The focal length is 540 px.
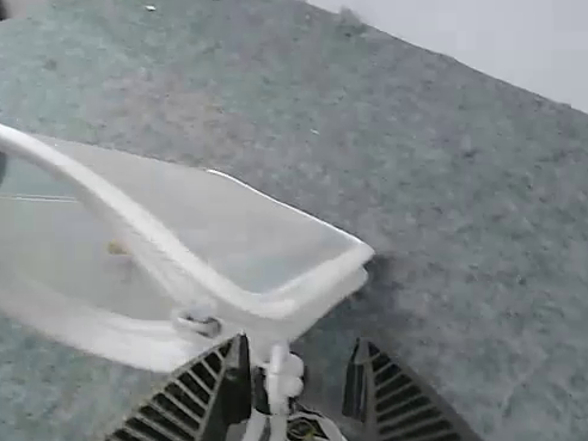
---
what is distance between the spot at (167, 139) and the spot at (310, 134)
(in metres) 0.111
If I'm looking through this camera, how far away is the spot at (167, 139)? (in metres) 0.424
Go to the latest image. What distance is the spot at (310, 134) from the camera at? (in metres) 0.427
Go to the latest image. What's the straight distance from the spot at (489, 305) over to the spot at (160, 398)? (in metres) 0.258
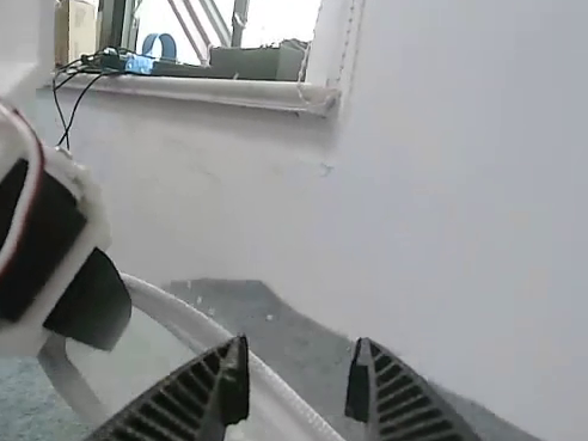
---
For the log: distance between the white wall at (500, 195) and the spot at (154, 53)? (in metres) 0.796
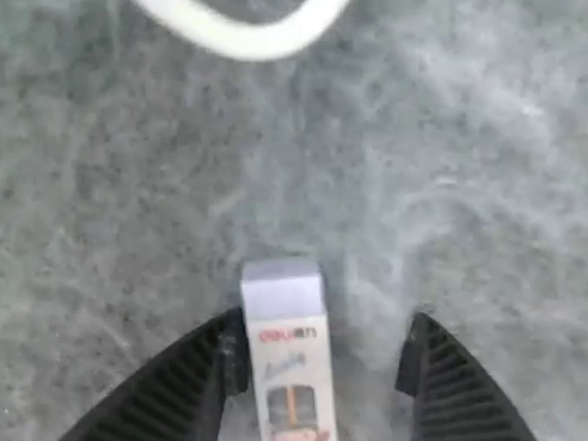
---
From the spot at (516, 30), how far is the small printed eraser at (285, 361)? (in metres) 0.082
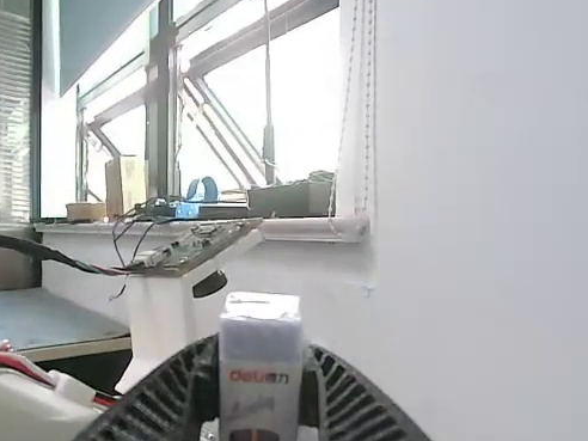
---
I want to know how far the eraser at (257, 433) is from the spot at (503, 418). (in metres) 0.500
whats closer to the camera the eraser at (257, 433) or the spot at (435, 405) eraser at (257, 433)
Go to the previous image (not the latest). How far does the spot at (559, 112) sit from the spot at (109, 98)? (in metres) 0.095
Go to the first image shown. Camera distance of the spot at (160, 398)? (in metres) 0.100
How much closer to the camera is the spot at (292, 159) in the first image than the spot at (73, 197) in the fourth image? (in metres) 2.142
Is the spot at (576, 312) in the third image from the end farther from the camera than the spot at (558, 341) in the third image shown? yes
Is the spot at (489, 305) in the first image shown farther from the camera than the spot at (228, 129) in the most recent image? no
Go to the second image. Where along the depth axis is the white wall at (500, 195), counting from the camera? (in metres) 0.493
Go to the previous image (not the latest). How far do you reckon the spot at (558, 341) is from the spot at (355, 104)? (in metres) 0.073
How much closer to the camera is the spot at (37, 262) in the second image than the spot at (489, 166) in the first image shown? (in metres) 0.285
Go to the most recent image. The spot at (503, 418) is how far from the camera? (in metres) 0.539
